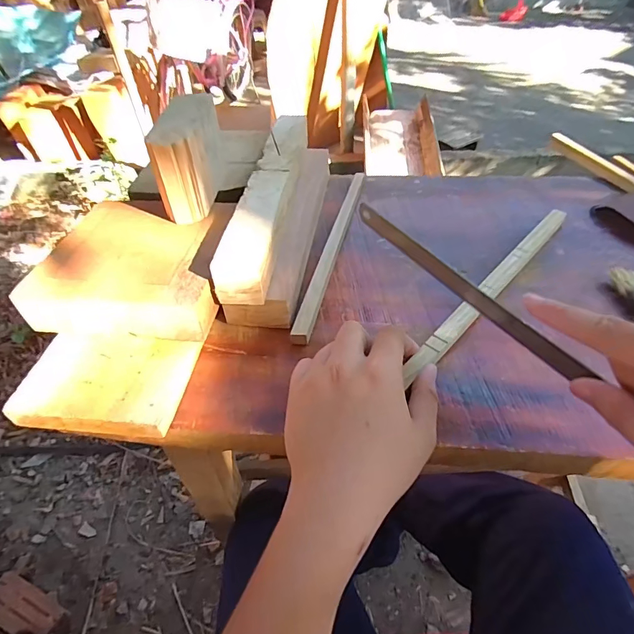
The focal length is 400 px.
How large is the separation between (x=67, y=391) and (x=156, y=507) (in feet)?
3.19

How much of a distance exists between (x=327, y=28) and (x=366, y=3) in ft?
0.90

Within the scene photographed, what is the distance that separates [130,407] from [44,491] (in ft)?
3.80

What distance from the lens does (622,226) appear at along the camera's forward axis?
0.43 meters

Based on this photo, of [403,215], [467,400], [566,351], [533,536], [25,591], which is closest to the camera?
[566,351]

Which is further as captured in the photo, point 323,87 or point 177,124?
point 323,87

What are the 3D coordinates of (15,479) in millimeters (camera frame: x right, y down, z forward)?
(-875, 471, 1167)

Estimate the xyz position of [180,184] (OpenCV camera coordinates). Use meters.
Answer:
(-0.118, -0.114, 0.346)

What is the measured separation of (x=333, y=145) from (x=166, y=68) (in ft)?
3.36

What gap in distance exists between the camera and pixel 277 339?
1.134 ft

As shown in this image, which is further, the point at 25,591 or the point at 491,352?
the point at 25,591

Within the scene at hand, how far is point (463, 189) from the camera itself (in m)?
0.52

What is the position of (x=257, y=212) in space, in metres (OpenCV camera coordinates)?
(-0.052, -0.091, 0.353)

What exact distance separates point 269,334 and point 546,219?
326mm

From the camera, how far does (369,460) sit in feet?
0.77

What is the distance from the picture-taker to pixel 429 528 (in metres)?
0.67

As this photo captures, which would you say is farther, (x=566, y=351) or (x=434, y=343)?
(x=434, y=343)

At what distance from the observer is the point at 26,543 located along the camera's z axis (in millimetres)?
1039

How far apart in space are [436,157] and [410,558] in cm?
179.6

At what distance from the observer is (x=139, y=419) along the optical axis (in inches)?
10.68

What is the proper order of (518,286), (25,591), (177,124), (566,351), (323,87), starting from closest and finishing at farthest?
(566,351) < (177,124) < (518,286) < (25,591) < (323,87)

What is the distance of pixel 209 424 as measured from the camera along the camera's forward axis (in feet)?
0.96

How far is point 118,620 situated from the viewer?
91.7 centimetres
